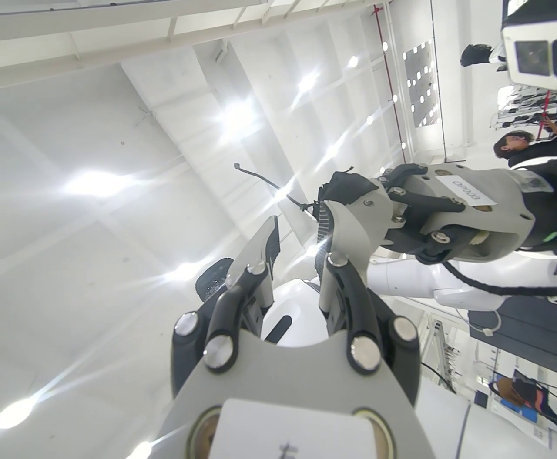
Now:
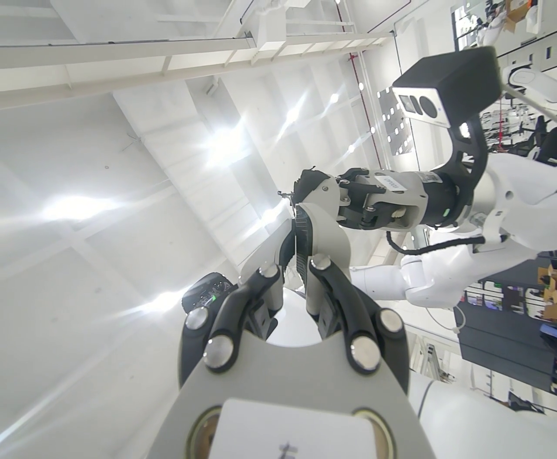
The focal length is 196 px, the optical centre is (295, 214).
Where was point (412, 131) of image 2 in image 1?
[440, 98]
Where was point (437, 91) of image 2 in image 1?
out of view
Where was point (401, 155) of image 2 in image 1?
[425, 127]
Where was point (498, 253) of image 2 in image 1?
out of view
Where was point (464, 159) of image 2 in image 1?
out of view
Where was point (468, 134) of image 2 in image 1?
out of view
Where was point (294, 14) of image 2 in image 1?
out of view
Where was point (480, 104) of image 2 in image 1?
out of view
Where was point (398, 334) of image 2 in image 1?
on the gripper
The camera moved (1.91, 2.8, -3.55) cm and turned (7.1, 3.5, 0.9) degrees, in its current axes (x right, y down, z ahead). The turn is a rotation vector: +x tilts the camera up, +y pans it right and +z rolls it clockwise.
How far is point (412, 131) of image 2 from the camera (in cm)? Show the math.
In image 1: (440, 98)
Lens distortion: small
Without the rotation = (440, 98) rotated by (-7.1, -3.5, -0.9) degrees = (413, 131)
Parallax in x = 413 - 412 = 1 px, too small to triangulate
Estimated depth ≈ 570.3 cm
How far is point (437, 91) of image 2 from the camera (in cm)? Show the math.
In image 1: out of view, so can't triangulate
Estimated depth ≈ 13.1 cm
